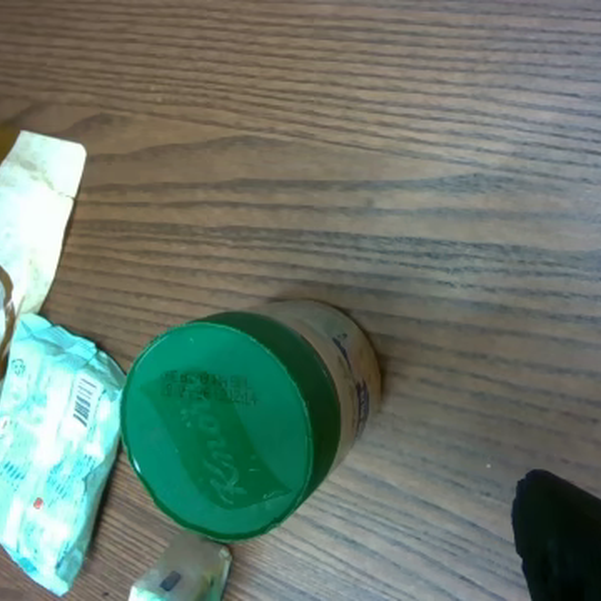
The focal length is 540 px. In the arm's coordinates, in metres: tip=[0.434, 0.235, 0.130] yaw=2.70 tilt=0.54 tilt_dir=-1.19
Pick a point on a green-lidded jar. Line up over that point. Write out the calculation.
Green-lidded jar: pixel (251, 393)
Going straight down, the gripper lands at: (392, 362)
Error right in the image ≈ -0.025 m
Error up in the image ≈ 0.004 m
Image right, in the arm's axes = (cos(yaw), sin(yaw)) = (cos(2.70), sin(2.70)) = (-0.904, 0.427)
Image up, in the arm's axes = (-sin(yaw), cos(yaw)) = (-0.427, -0.904)
Move = error right × image right + error up × image up = -0.025 × (-0.904, 0.427) + 0.004 × (-0.427, -0.904) = (0.021, -0.014) m
New position = tip + move = (0.434, 0.235) + (0.021, -0.014) = (0.455, 0.221) m
Length of the move = √(0.021² + (-0.014)²) = 0.025 m
Lined up before the move (within 0.02 m)? 0.025 ≥ 0.02, so no
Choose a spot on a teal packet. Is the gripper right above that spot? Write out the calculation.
Teal packet: pixel (54, 439)
Going straight down, the gripper lands at: (392, 362)
Error right in the image ≈ -0.166 m
Error up in the image ≈ -0.051 m
Image right, in the arm's axes = (cos(yaw), sin(yaw)) = (cos(2.70), sin(2.70)) = (-0.904, 0.427)
Image up, in the arm's axes = (-sin(yaw), cos(yaw)) = (-0.427, -0.904)
Move = error right × image right + error up × image up = -0.166 × (-0.904, 0.427) + (-0.051) × (-0.427, -0.904) = (0.172, -0.025) m
New position = tip + move = (0.434, 0.235) + (0.172, -0.025) = (0.606, 0.210) m
Length of the move = √(0.172² + (-0.025)²) = 0.174 m
Lined up (within 0.02 m)? 0.174 ≥ 0.02, so no
